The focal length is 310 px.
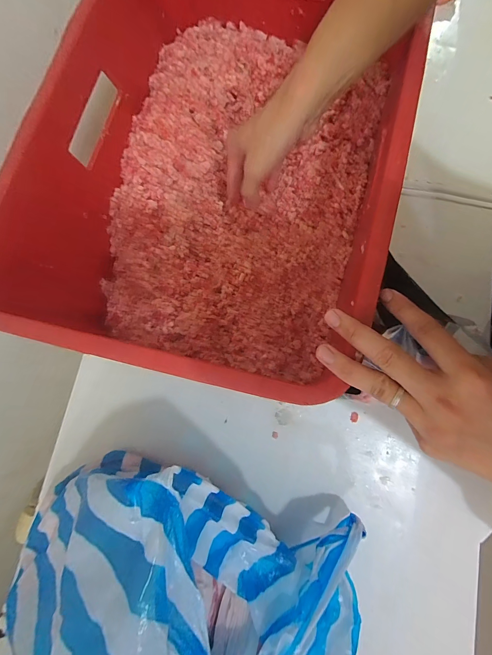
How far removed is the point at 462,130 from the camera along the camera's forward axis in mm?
533

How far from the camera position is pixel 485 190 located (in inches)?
19.37

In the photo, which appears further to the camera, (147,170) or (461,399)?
(147,170)

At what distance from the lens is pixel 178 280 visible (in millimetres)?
437

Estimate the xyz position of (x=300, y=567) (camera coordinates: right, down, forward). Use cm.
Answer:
(6.6, 27.4, 35.1)

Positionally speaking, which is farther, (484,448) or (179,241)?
(179,241)

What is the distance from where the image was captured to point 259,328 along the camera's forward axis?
1.465 feet

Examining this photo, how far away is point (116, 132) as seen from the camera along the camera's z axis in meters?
0.416

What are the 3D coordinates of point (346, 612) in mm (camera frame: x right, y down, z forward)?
(111, 307, 326)

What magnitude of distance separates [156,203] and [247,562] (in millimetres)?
442

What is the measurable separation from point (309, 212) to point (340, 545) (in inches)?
16.95

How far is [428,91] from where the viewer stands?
556 mm

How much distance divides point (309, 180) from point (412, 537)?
0.530 meters

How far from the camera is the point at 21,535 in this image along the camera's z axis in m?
0.510

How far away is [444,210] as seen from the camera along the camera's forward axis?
19.55 inches

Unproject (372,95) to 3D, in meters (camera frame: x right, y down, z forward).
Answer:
(0.180, -0.326, 0.413)

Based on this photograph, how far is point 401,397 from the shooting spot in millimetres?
207

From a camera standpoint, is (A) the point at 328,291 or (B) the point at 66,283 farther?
(A) the point at 328,291

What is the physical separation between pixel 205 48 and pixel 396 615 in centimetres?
83.0

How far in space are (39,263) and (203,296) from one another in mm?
180

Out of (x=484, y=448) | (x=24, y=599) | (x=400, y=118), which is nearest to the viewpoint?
(x=484, y=448)

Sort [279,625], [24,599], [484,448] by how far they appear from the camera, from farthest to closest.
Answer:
[24,599], [279,625], [484,448]

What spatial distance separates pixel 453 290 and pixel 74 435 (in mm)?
643
